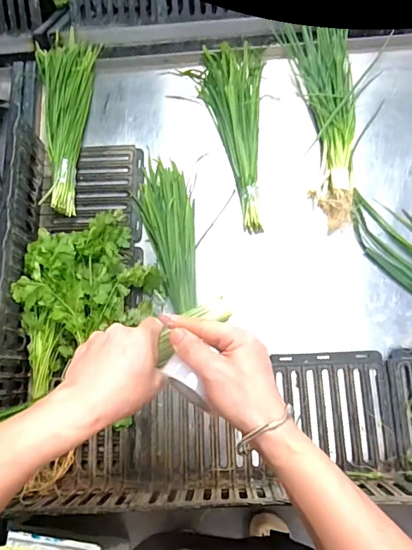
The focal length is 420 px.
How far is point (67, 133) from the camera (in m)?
0.704
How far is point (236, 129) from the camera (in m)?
0.691
